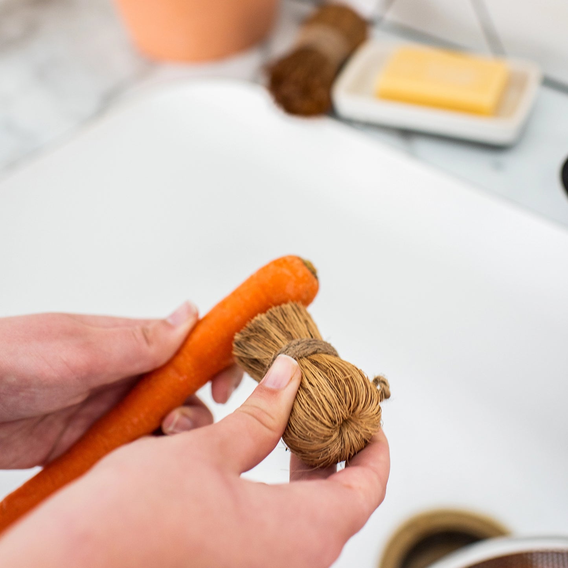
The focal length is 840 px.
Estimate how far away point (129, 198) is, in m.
0.612
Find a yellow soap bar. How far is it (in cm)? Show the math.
Position in the image: (443, 79)
Opposite edges: (380, 74), (505, 85)
Apparent span = √((505 - 380)² + (85 - 74)²) = 125 px
Real span ≈ 7.8 cm
Depth = focal length × real span / apparent span = 840 × 7.8 / 125 = 52.4 cm
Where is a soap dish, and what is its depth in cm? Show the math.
Position in the image: (432, 118)
Opposite edges: (333, 87), (528, 113)
Apparent span = √((528 - 333)² + (113 - 87)²) = 197 px
Real span ≈ 12.3 cm
Depth = focal length × real span / apparent span = 840 × 12.3 / 197 = 52.4 cm
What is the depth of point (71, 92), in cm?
64.6
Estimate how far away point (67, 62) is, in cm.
67.9
